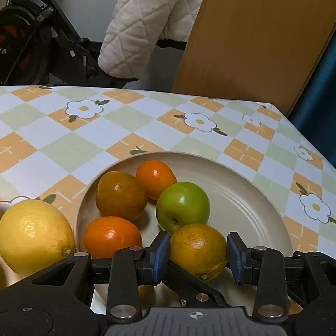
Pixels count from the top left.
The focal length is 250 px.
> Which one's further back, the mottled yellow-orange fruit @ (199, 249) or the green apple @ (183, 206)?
The green apple.
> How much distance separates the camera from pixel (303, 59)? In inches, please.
19.6 inches.
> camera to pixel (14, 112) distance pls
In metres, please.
0.301 metres.
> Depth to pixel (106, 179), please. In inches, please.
7.8 inches.
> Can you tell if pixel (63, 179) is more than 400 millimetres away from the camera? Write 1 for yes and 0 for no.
0
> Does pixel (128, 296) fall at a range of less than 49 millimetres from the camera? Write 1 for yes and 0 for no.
0
